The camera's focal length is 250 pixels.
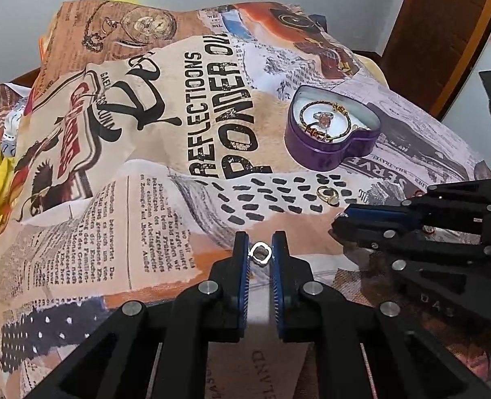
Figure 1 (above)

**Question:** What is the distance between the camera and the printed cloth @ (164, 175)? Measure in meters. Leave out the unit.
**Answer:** 0.163

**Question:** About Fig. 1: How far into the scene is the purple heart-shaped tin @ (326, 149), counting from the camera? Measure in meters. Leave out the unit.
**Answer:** 0.202

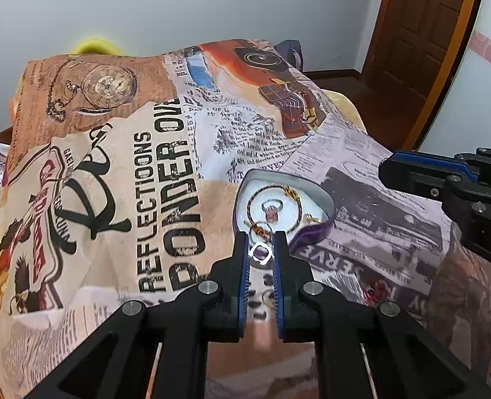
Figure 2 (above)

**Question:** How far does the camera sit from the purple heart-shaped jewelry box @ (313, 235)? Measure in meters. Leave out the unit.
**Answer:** 0.229

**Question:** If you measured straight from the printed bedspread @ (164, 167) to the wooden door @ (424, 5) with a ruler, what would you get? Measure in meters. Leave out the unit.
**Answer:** 2.002

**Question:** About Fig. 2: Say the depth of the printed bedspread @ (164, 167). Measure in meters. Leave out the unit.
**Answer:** 0.282

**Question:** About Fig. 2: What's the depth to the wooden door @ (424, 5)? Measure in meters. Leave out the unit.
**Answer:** 0.993

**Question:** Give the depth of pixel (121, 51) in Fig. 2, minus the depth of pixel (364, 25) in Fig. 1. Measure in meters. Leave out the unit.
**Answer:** -0.463

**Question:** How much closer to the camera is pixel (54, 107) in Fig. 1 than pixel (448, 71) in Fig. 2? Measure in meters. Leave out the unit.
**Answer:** 0.404

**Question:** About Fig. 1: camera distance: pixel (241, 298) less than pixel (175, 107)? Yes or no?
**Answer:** Yes.

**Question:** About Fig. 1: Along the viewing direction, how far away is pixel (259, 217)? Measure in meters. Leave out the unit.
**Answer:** 0.168

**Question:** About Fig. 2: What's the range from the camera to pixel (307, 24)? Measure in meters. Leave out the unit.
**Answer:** 1.372

